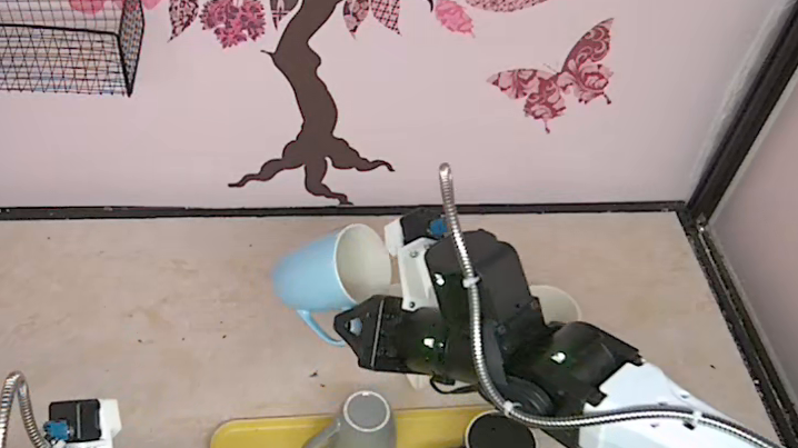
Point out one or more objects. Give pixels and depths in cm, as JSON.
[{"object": "grey mug", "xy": [358, 445], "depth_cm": 92.5}]
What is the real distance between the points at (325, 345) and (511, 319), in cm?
50.0
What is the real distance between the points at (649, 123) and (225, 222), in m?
0.646
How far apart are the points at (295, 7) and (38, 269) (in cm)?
51.1
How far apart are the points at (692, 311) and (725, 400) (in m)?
0.139
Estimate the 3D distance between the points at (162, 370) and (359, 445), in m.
0.294
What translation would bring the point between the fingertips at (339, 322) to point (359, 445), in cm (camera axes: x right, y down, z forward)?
3.2, 14.6, 13.1
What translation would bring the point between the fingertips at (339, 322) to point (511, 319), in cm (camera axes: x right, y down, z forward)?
11.5, -1.1, -19.5
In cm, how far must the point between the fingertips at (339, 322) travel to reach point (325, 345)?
29.2
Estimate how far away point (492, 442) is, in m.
0.876
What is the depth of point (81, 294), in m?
1.145
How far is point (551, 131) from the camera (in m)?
1.197
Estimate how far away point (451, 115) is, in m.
1.174
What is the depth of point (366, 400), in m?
0.902
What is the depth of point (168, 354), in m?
1.091
